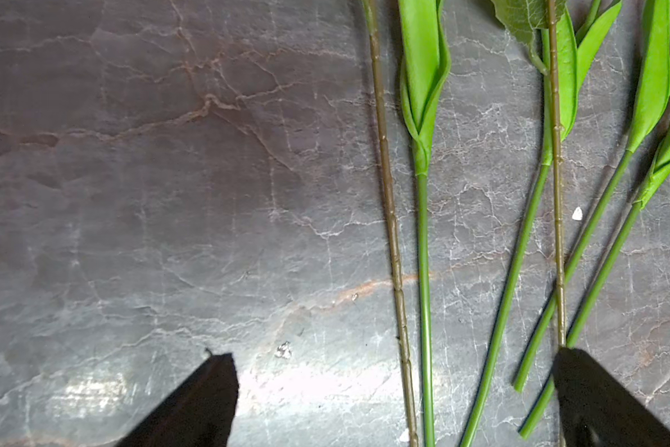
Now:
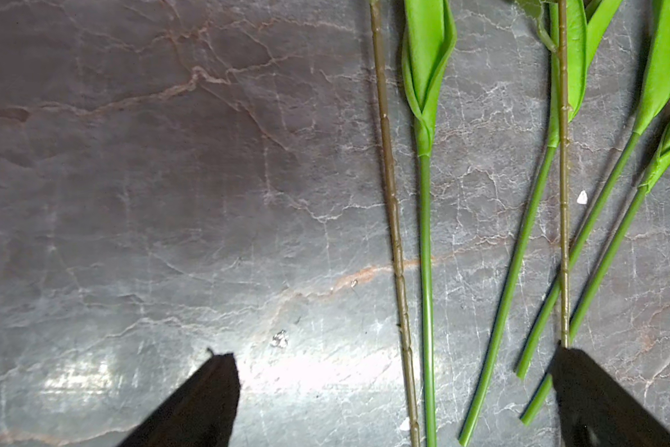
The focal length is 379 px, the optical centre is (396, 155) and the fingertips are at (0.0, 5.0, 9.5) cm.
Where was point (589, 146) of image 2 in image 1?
[583, 164]
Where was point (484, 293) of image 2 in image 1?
[481, 307]
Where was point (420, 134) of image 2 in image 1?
[418, 154]
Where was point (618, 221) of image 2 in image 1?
[614, 236]
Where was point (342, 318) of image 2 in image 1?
[343, 330]
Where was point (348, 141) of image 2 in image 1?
[349, 162]
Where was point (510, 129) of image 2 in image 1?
[504, 148]
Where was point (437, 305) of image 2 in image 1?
[435, 318]
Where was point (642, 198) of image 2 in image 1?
[637, 214]
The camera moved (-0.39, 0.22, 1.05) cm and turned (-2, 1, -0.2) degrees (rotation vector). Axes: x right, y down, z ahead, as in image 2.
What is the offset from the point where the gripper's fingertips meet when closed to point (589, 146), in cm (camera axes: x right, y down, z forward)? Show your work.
Match in image 1: (583, 164)
Lens distortion: small
Corrected for the turn = (583, 164) rotated by (2, -1, 0.2) degrees = (575, 151)
Shift in x = 575 - 589 = -14 px
Pixels from centre = 575 - 396 = 179 px
Depth = (focal length * move right - pixels from centre * move ahead) / shift = (379 * (-0.39) - 179 * 1.05) / (-14) = (-147.81 - 187.95) / (-14) = -335.76 / (-14) = 24.0 cm
Right of the camera = (x - centre x) * depth / focal length = (589 - 396) * 24.0 / 379 = 12.2 cm
Down from the camera = (y - centre y) * depth / focal length = (146 - 155) * 24.0 / 379 = -0.6 cm
From the fingertips = (right, down, depth) - fingertips = (12.2, -0.6, 24.0) - (0.0, 5.0, 9.5) = (12.2, -5.6, 14.5) cm
Would the fingertips close on that exact spot? no
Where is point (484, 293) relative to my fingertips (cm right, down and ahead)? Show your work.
Match in image 1: (481, 307)
Lens distortion: small
Corrected for the turn = (481, 307) rotated by (2, -1, 0.2) degrees = (473, 292)
Shift in x = 473 - 484 = -11 px
Pixels from centre = 473 - 396 = 77 px
Depth = (focal length * move right - pixels from centre * move ahead) / shift = (379 * (-0.39) - 77 * 1.05) / (-11) = (-147.81 - 80.85) / (-11) = -228.66 / (-11) = 20.8 cm
Right of the camera: about 4.8 cm
Down from the camera: about 7.1 cm
From the fingertips = (right, down, depth) - fingertips = (4.8, 7.1, 20.8) - (0.0, 5.0, 9.5) = (4.8, 2.1, 11.3) cm
Would the fingertips close on that exact spot? no
